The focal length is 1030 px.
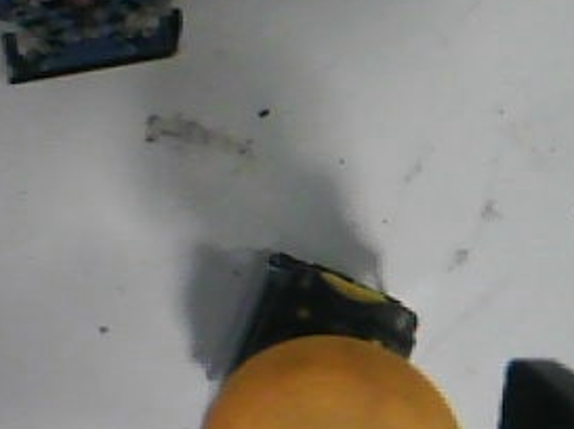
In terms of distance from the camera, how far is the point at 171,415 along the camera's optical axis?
23.5 cm

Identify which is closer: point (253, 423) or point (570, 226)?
point (253, 423)

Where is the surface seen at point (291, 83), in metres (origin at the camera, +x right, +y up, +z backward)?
(0.001, 0.029, -0.226)

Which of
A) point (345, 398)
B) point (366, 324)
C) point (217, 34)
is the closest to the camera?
point (345, 398)

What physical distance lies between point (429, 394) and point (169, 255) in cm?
9.0

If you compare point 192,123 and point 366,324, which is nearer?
point 366,324

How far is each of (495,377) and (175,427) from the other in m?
0.071

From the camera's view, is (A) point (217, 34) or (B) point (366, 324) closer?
(B) point (366, 324)

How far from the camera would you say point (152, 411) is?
23.5 cm

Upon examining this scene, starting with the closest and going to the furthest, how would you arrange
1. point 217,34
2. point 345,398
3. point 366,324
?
point 345,398 < point 366,324 < point 217,34

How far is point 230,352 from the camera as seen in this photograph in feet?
0.767

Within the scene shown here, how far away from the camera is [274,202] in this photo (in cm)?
22.9

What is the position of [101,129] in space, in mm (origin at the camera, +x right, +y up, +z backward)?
(-41, 19, -227)

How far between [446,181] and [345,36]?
38 mm

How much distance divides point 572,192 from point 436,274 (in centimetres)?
3.4

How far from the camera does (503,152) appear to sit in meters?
0.229

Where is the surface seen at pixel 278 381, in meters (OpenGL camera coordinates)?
(-0.001, -0.024, -0.154)

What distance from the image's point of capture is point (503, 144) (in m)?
0.229

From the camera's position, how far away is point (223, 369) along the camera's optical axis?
9.22 inches

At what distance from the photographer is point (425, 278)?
23.2 cm

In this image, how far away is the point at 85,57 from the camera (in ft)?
0.644

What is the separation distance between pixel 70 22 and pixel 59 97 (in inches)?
1.34

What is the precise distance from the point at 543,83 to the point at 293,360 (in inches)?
4.07
